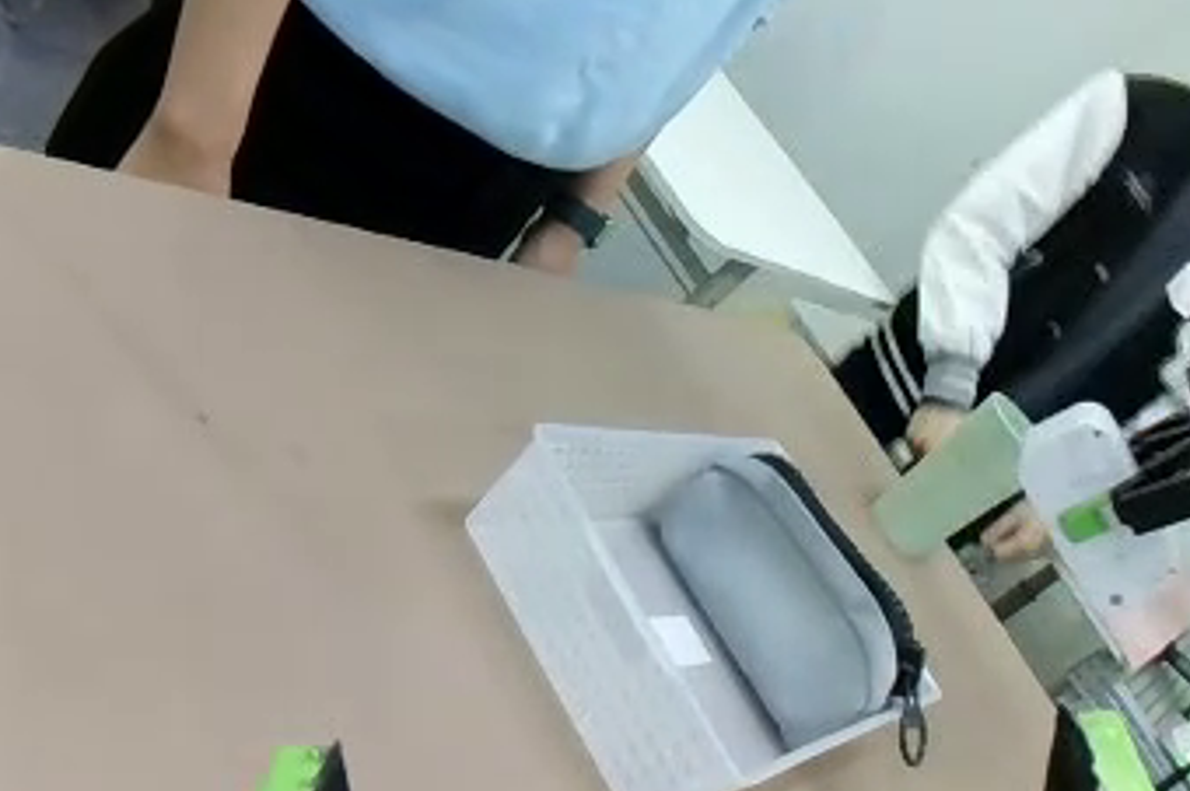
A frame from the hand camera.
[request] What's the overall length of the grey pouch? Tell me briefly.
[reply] close to 18.7 cm
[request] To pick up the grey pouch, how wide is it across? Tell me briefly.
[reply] Around 10.2 cm across.
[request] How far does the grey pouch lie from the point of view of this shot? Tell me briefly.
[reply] Maybe 75.6 cm.
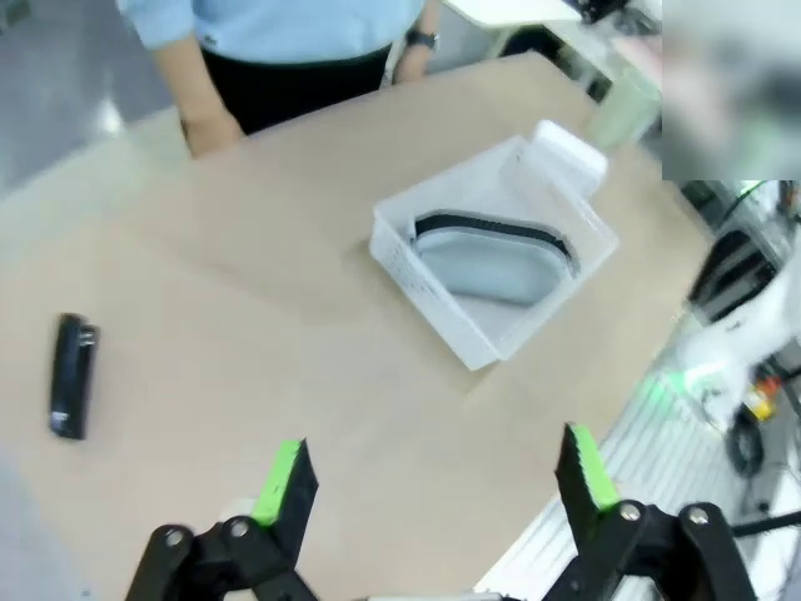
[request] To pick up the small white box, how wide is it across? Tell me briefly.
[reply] Around 21.4 cm across.
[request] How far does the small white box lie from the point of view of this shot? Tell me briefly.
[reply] Maybe 62.8 cm.
